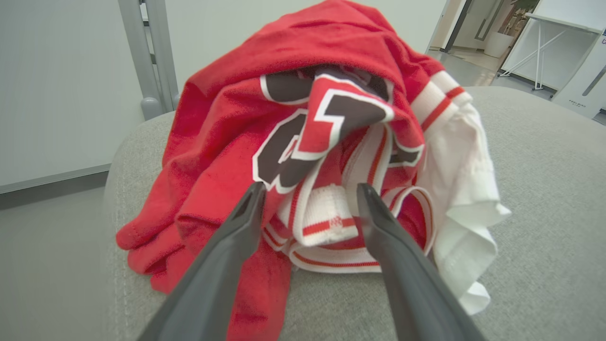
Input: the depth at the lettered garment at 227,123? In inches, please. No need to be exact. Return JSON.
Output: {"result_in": 5}
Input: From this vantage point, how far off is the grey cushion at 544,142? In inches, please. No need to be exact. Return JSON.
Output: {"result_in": 14}
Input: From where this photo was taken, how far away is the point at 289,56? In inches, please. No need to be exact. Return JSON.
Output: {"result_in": 4}
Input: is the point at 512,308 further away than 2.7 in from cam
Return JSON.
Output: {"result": true}
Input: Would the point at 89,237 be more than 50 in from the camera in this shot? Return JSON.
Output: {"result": false}
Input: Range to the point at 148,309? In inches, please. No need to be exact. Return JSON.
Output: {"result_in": 5}
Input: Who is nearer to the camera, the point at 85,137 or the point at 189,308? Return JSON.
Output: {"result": "point at 189,308"}
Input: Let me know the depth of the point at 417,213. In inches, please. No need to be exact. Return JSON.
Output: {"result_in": 5}
